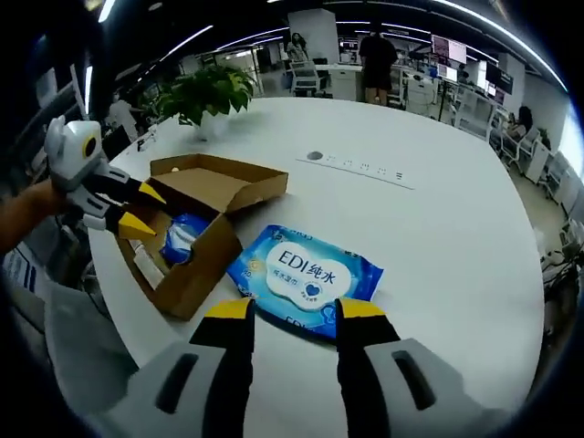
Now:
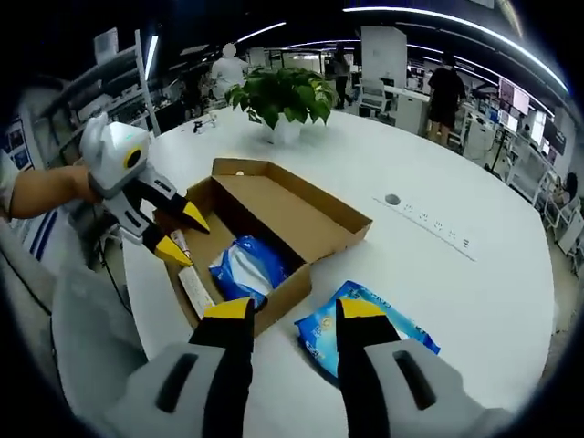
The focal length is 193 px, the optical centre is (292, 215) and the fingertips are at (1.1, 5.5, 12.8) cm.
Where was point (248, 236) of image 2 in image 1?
[184, 214]
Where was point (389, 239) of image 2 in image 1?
[312, 187]
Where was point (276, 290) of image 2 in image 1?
[198, 240]
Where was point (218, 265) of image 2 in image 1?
[164, 244]
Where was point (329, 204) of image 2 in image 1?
[250, 172]
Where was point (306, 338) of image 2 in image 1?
[237, 282]
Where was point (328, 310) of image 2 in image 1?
[253, 253]
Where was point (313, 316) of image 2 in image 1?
[239, 260]
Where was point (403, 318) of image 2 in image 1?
[328, 244]
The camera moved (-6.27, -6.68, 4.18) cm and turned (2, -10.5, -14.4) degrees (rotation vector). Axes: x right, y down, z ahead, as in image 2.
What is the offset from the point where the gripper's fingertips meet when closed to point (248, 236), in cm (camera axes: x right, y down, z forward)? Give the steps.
Same point in image 1: (184, 214)
Lens distortion: too large to triangulate
Depth by eye ≈ 30.4 cm
Right of the camera = (x − centre x) × depth ÷ focal length = (248 − 292) × 30.4 ÷ 193 = -6.9 cm
Down from the camera = (y − centre y) × depth ÷ focal length = (236 − 215) × 30.4 ÷ 193 = 3.3 cm
Offset = (right, down, depth) − fingertips = (-6.9, 3.3, 30.4) − (1.1, 5.5, 12.8) = (-8.0, -2.2, 17.6) cm
Between the fingers? no
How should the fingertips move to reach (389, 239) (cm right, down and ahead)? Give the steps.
Same point in image 1: (312, 187)
Lens distortion: too large to triangulate
Depth by eye ≈ 33.1 cm
Right of the camera ≈ 18.4 cm
Down from the camera ≈ 4.6 cm
Offset = (right, down, depth) − fingertips = (18.4, 4.6, 33.1) − (1.1, 5.5, 12.8) = (17.3, -0.9, 20.3) cm
Between the fingers? no
